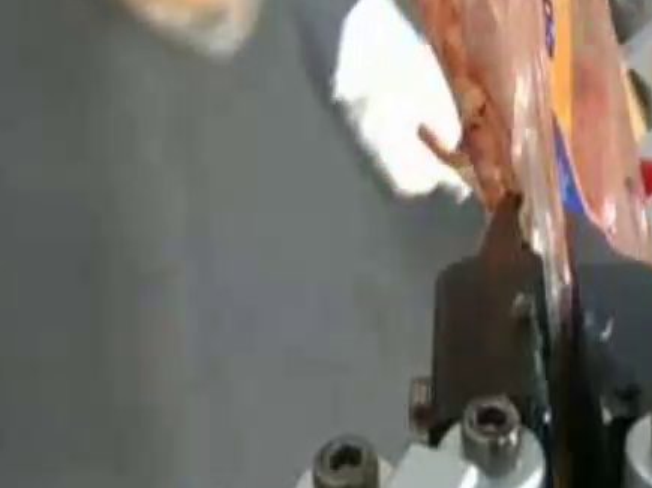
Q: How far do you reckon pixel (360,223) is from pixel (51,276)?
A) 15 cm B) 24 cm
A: A)
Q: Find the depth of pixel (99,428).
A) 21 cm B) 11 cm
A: A)
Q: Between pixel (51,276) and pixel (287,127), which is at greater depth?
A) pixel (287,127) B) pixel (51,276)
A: A)
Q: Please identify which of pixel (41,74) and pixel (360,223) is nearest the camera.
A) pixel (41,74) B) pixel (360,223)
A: A)
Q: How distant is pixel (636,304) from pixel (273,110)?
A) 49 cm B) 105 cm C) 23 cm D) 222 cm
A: C)
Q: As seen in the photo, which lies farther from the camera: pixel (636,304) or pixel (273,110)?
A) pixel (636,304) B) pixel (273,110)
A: B)
